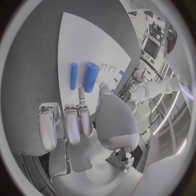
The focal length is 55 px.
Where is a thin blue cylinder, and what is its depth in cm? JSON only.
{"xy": [73, 75], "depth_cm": 10.8}
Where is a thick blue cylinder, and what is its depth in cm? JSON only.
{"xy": [91, 77], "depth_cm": 12.2}
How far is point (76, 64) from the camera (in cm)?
9.9
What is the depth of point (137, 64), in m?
0.486
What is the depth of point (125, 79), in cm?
51.9
